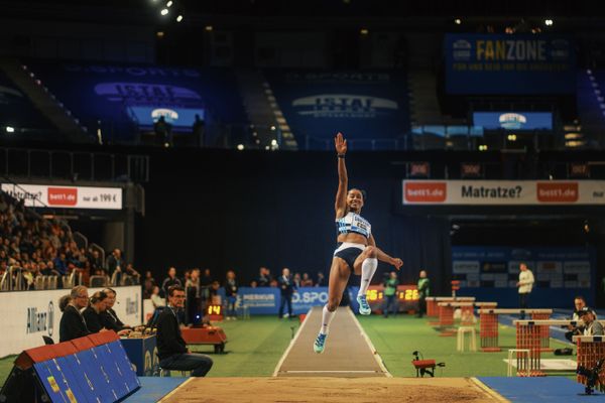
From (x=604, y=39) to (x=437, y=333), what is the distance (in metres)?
25.4

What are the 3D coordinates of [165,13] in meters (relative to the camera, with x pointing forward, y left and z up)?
(25.84, 3.89, 5.35)

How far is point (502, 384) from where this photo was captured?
462 inches

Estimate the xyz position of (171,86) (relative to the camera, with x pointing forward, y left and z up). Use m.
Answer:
(40.53, 5.83, 5.15)

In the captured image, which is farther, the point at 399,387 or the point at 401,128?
the point at 401,128

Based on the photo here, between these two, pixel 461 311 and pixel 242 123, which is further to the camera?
pixel 242 123

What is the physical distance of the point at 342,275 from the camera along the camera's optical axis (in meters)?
10.2

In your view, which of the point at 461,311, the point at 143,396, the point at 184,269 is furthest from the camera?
the point at 184,269

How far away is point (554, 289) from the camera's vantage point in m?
38.9

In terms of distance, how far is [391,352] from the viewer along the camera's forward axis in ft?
66.5

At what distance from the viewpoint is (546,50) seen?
4047 cm

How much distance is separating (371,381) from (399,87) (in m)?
31.7

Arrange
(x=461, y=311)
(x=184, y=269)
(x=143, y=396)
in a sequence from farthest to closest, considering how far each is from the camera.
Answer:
(x=184, y=269), (x=461, y=311), (x=143, y=396)

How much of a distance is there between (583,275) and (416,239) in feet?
26.7

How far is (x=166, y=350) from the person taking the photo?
1295cm

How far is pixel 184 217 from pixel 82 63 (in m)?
9.60

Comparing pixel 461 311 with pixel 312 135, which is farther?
pixel 312 135

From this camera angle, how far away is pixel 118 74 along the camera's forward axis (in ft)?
132

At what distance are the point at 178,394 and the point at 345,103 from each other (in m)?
31.1

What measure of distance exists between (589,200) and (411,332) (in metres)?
10.8

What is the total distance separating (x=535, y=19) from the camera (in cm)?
3850

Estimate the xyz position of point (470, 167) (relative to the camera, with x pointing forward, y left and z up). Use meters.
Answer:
(33.09, -6.12, 1.23)

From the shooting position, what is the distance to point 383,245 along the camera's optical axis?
36.3 m
